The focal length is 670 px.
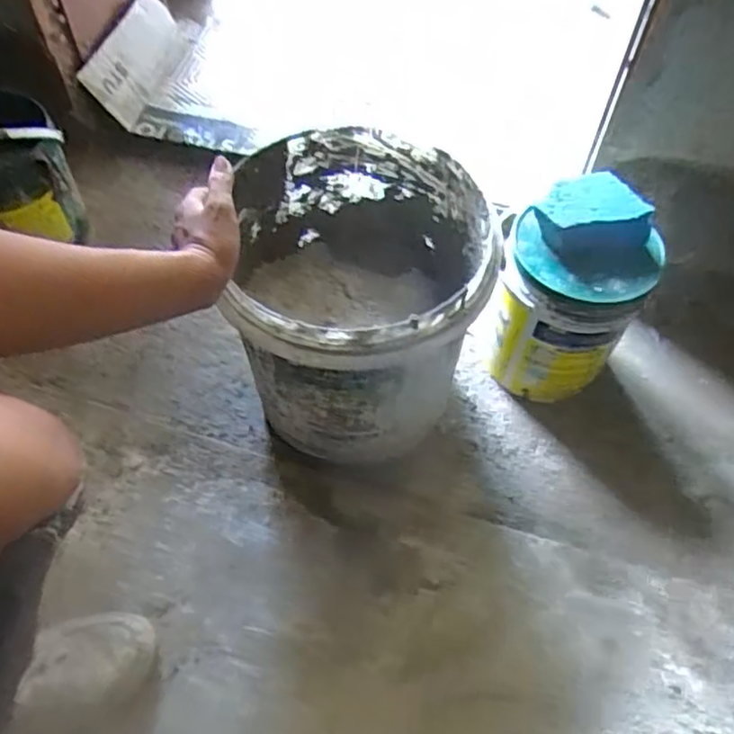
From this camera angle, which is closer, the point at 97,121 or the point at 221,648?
the point at 221,648

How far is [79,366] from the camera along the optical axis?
2.954 feet

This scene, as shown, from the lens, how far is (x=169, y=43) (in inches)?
44.72

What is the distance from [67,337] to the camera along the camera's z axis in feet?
1.571

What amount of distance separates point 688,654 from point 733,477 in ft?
0.791

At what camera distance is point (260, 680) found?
0.694 m

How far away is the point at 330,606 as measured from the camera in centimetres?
73.9

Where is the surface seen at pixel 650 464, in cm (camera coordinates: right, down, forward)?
(34.6, 11.9, 81.7)

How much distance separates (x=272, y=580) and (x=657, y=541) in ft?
1.485

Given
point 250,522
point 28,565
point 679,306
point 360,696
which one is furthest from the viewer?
point 679,306

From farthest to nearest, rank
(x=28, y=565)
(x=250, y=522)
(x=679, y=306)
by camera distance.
(x=679, y=306)
(x=250, y=522)
(x=28, y=565)

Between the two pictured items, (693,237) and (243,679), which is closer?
(243,679)

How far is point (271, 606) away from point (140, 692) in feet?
0.499

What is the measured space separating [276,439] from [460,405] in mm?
242

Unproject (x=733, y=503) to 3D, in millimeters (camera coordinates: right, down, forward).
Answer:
(452, 168, 825)

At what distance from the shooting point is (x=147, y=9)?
1.096 meters

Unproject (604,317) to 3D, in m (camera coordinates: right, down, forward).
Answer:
(0.258, -0.054, 0.729)

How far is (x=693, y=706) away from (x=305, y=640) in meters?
0.402

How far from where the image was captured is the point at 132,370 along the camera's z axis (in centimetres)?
90.6

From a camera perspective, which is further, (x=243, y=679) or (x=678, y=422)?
(x=678, y=422)

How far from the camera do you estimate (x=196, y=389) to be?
0.889 metres

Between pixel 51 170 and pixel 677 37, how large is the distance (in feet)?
2.466

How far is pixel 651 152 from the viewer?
81.8 centimetres
